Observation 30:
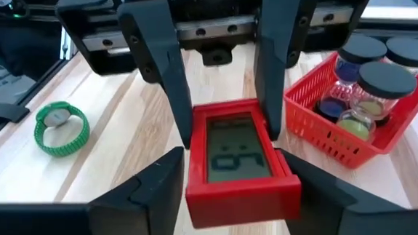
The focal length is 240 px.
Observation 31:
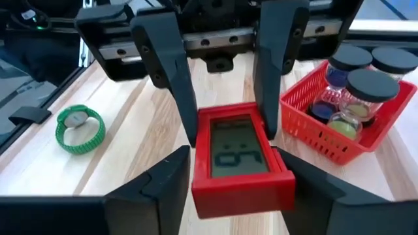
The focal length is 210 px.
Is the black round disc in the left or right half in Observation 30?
Right.

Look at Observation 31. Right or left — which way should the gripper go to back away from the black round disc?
Left.

